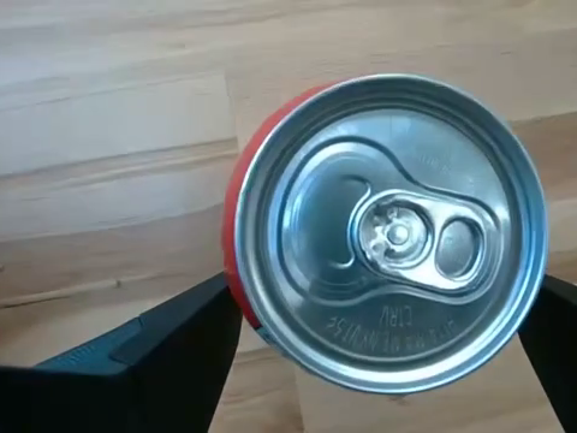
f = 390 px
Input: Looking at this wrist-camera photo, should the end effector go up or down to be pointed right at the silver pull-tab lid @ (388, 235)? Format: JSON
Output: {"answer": "up"}
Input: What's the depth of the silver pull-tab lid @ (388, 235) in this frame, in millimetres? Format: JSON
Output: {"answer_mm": 83}
